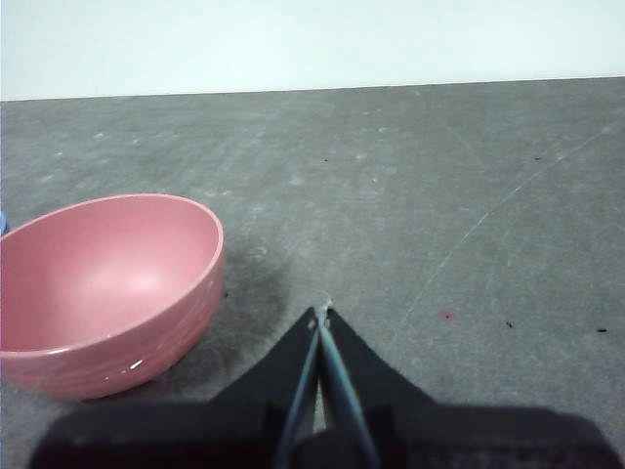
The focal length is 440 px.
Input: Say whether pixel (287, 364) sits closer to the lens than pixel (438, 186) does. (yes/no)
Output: yes
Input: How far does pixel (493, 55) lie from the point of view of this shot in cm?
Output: 68.1
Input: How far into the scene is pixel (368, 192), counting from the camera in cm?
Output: 43.4
